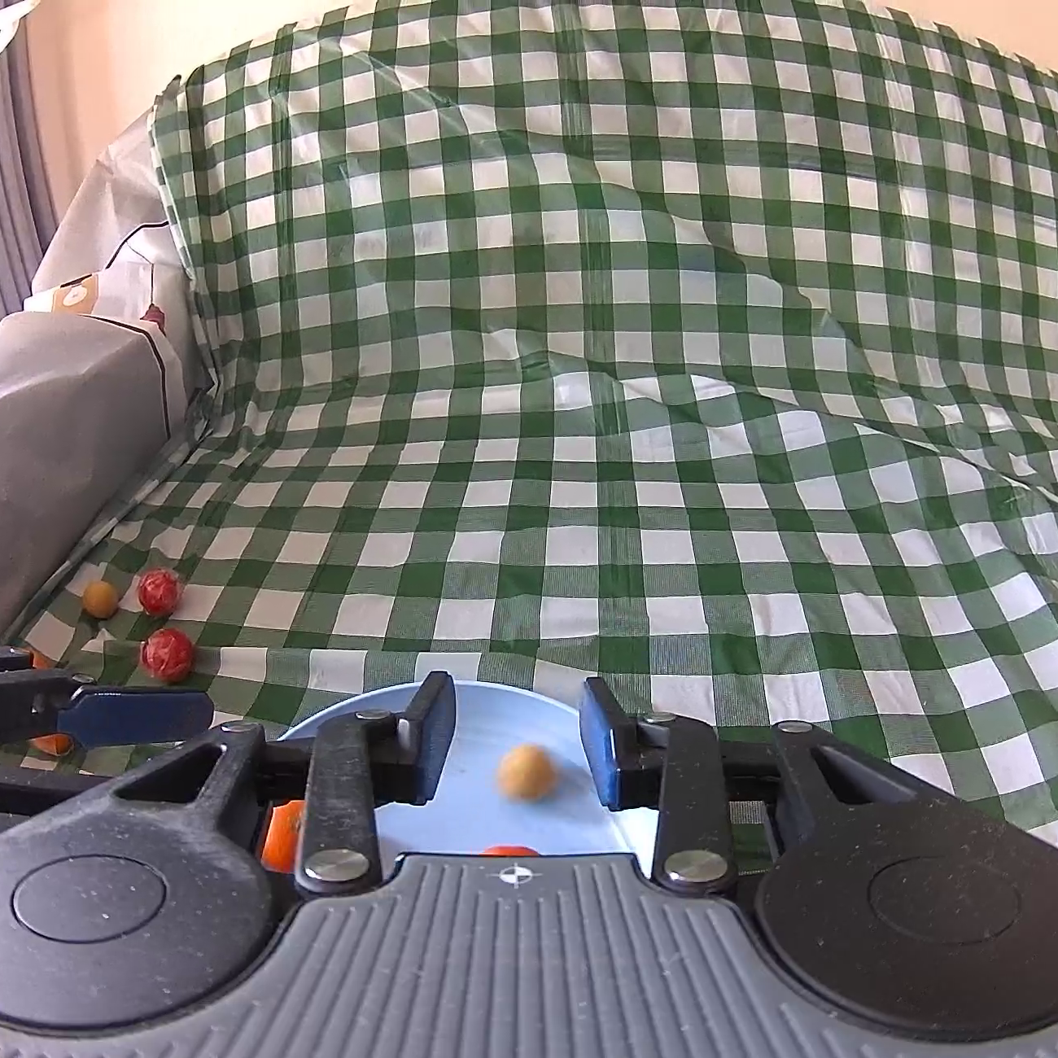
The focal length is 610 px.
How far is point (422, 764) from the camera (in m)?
0.10
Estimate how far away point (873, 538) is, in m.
0.38
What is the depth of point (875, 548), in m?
0.37
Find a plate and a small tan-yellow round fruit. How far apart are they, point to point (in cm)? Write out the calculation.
Plate: at (467, 817), depth ≈ 25.3 cm
Small tan-yellow round fruit: at (526, 773), depth ≈ 25.2 cm
Gap across the image ≈ 3.4 cm
Depth gap = 25.3 - 25.2 = 0.1 cm
Distance = √(gap across the image² + depth gap²) = √(3.4² + 0.1²) = 3.4 cm
